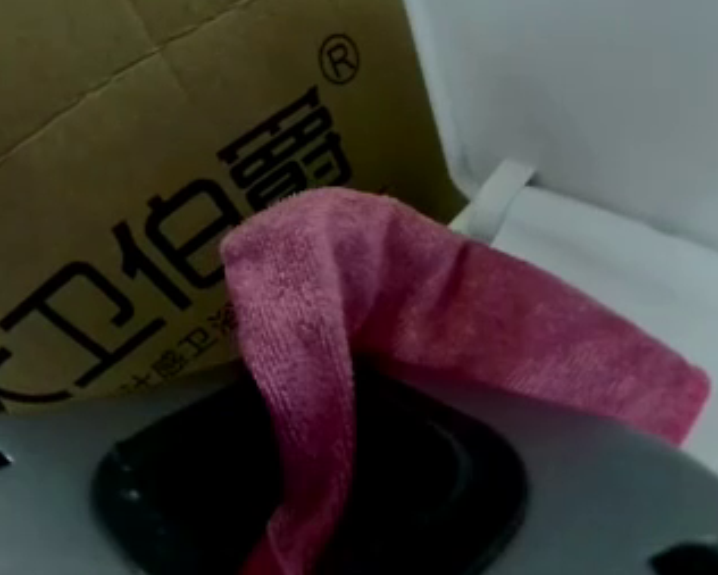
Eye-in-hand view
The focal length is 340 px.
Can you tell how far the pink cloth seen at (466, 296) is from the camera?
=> I'd estimate 11.3 cm.
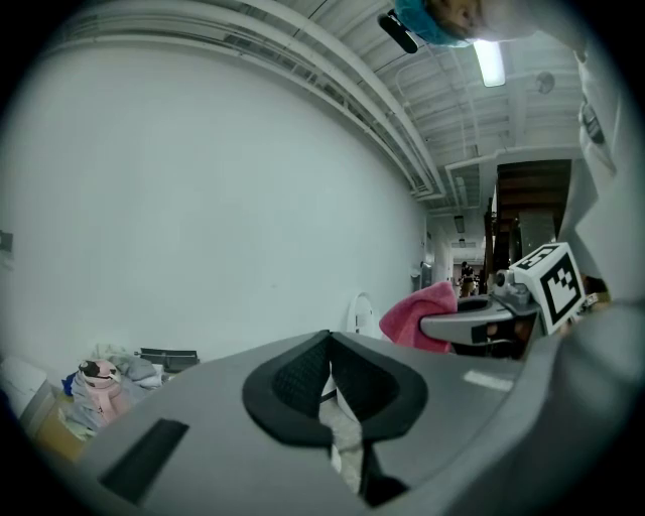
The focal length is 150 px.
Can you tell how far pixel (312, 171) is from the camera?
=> I'd estimate 100.6 cm.
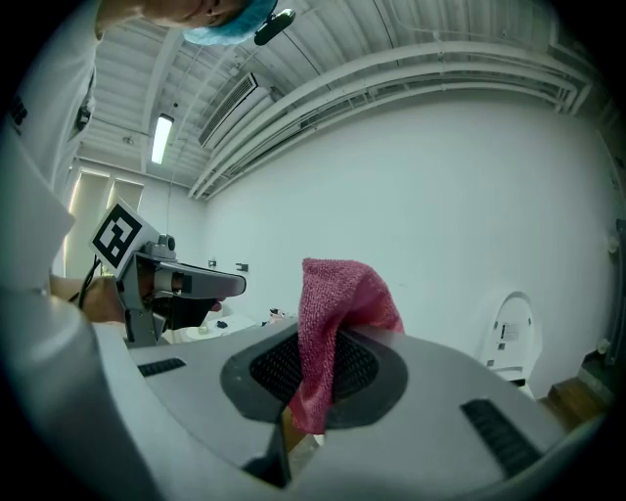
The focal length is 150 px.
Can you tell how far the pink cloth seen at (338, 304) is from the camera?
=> I'd estimate 7.6 cm.
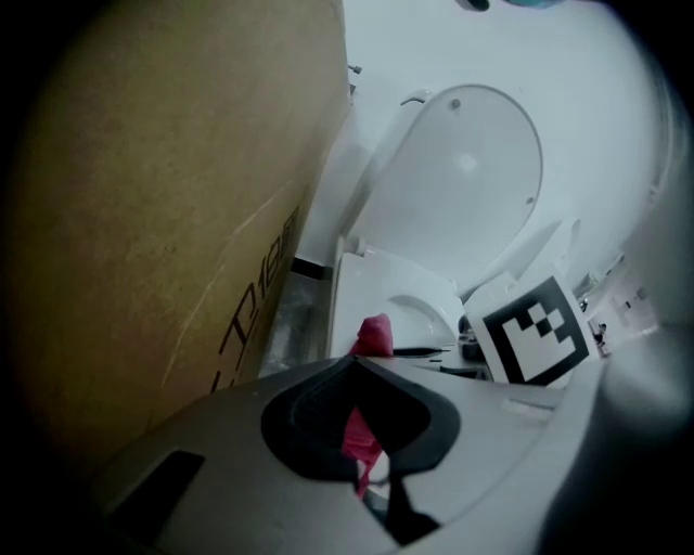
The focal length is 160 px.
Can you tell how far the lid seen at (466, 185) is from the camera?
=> I'd estimate 23.7 cm.
